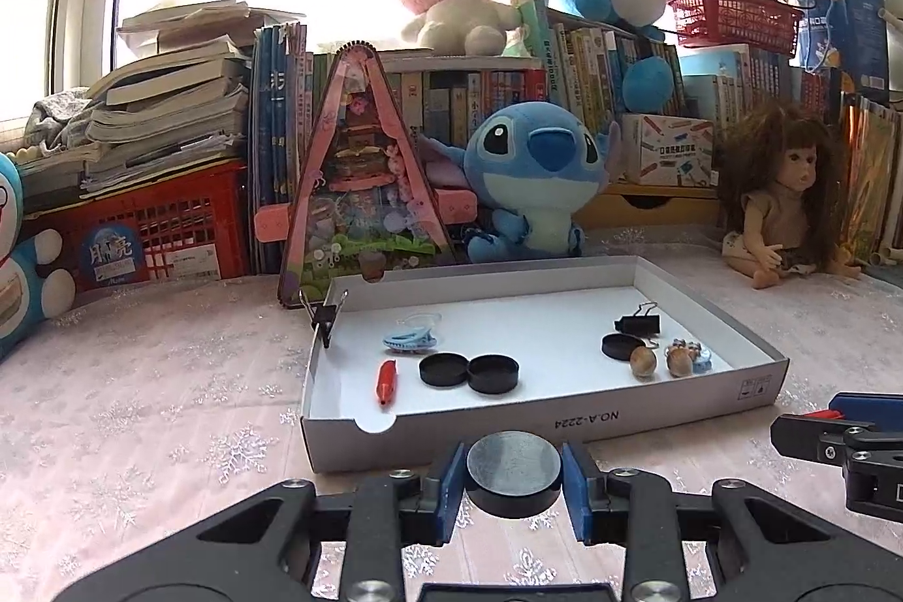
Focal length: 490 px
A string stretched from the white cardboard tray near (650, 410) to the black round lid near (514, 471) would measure one hundred fifty-eight millimetres.
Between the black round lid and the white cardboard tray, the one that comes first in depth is the black round lid.
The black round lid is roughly twenty-five millimetres across.
